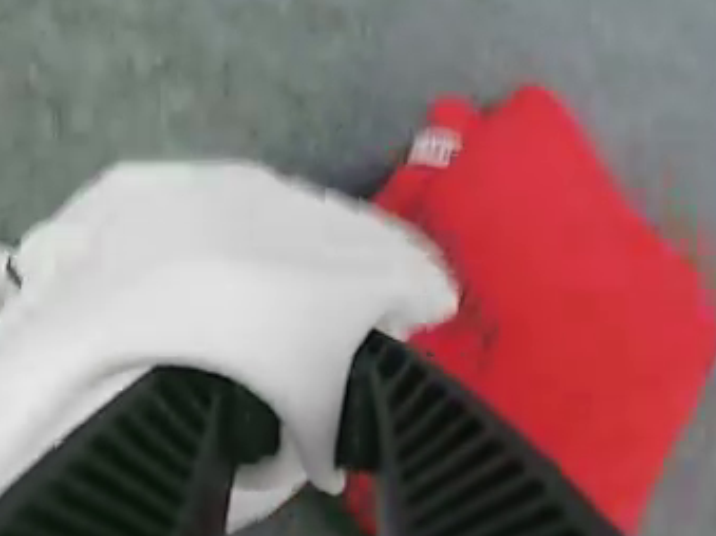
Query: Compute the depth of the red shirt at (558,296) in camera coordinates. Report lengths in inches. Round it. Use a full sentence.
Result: The range from the camera to the red shirt at (558,296) is 15 in.
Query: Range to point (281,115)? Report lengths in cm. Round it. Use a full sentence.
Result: In this image, the depth of point (281,115) is roughly 38 cm.
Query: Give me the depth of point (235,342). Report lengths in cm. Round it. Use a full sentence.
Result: The range from the camera to point (235,342) is 13 cm.
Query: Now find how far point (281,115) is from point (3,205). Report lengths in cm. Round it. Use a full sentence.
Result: distance from point (3,205) to point (281,115) is roughly 11 cm
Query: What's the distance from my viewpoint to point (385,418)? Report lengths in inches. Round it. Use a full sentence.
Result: Point (385,418) sits 4 in from the camera.
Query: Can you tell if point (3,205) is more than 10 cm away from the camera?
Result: Yes.
